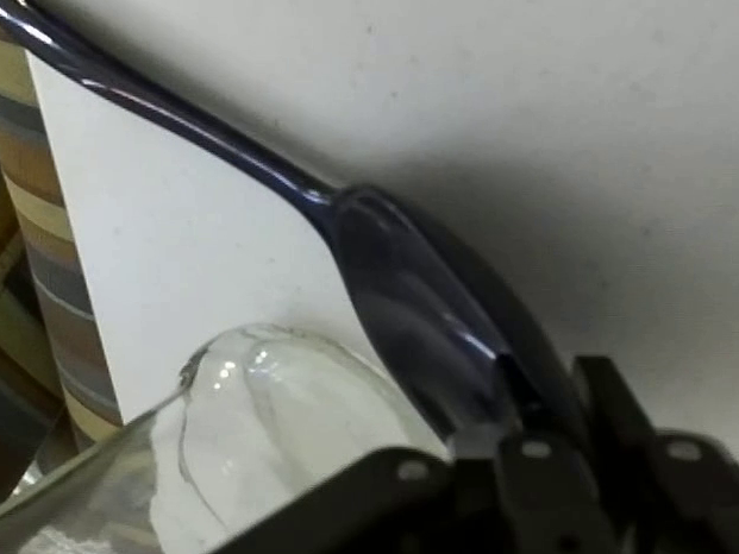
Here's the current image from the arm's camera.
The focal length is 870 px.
1. I want to know how far the spot at pixel (102, 98) is from the camera. Report lengths in mm.
Approximately 247 millimetres.
2. I want to know how far the spot at pixel (489, 378) is from the camera. Report lengths in mm.
Approximately 159 millimetres.
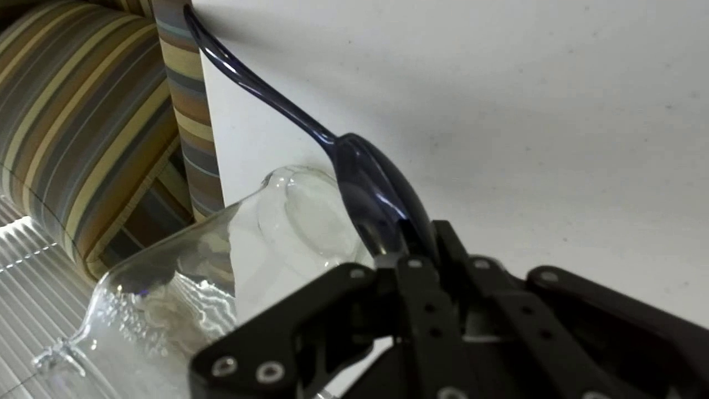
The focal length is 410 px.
3. I want to know how far the spot at pixel (317, 308) is from the camera. Report lengths in mm.
Approximately 103 millimetres.
4. I want to know how far the spot at pixel (469, 361) is from the camera. Report lengths in mm.
Approximately 79 millimetres.
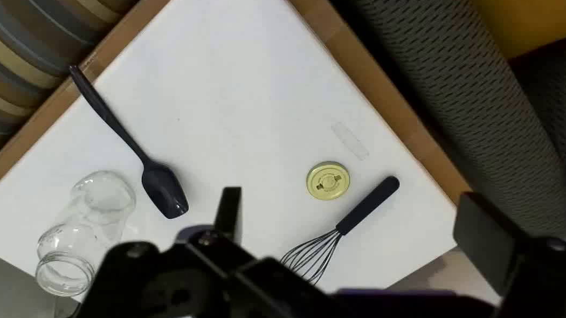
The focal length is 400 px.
5. I want to know how far the spot at pixel (248, 154) is from the camera. Report lengths in mm.
Approximately 584 millimetres.
6. I want to know how far the spot at pixel (483, 0) is from the camera. Report lengths in mm.
Approximately 604 millimetres.
